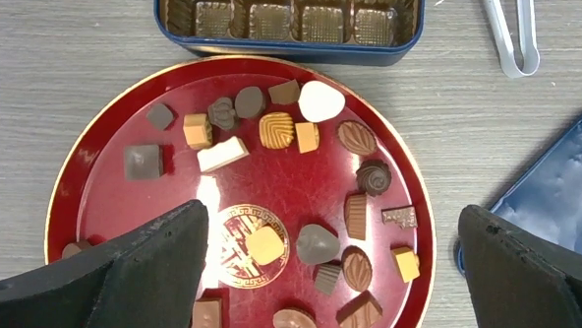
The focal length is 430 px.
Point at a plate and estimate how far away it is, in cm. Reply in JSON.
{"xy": [267, 182], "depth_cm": 34.7}
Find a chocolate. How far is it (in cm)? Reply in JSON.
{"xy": [319, 243], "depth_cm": 33.0}
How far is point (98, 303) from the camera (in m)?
0.08
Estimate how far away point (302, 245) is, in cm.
33.0
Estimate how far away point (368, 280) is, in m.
0.34
